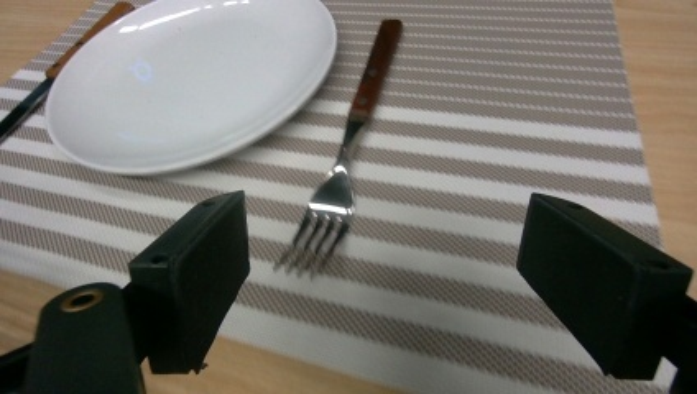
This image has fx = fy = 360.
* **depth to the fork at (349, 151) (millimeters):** 203
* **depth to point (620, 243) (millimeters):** 70
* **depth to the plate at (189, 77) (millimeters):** 259
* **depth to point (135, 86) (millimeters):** 261
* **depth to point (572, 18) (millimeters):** 247
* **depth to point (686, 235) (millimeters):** 156
